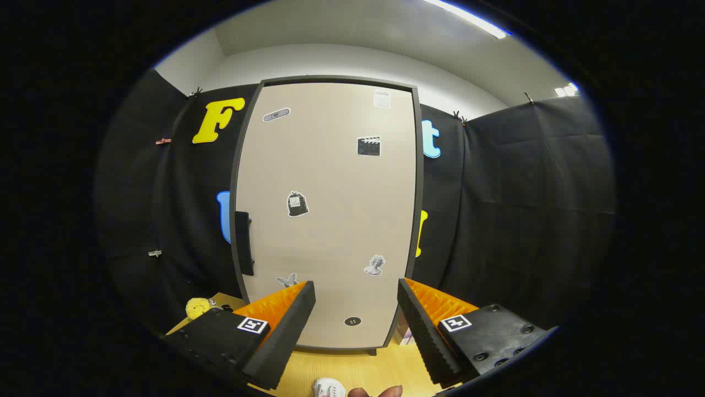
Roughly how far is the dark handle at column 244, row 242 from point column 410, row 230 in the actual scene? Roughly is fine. 35 cm
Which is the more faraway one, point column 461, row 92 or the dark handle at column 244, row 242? Point column 461, row 92
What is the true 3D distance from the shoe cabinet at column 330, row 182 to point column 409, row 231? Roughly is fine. 20 cm
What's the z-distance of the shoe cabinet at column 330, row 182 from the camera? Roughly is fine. 34 cm
